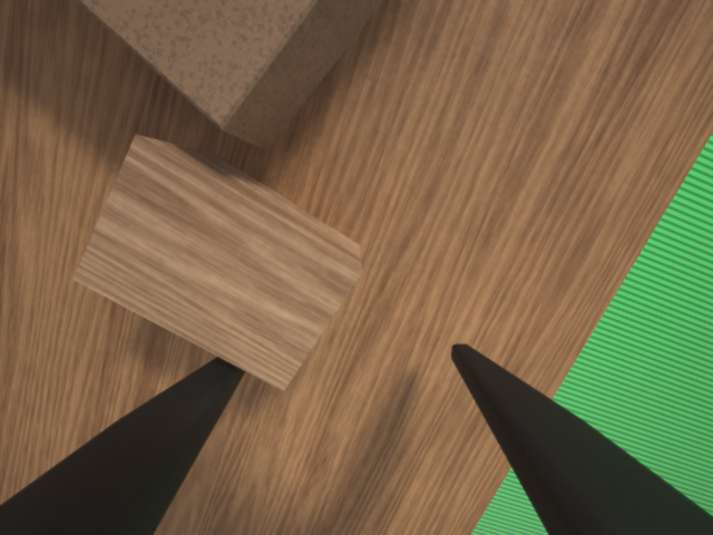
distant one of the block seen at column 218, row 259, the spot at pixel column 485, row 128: the spot at pixel column 485, row 128
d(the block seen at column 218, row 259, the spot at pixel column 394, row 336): 7.8 centimeters
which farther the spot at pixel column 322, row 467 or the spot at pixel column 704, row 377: the spot at pixel column 704, row 377
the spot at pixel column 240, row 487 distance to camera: 14.7 centimeters
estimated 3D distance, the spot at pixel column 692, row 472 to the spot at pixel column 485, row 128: 140.0 centimeters
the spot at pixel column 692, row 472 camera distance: 91.2 centimeters
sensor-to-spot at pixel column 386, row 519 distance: 15.3 centimeters
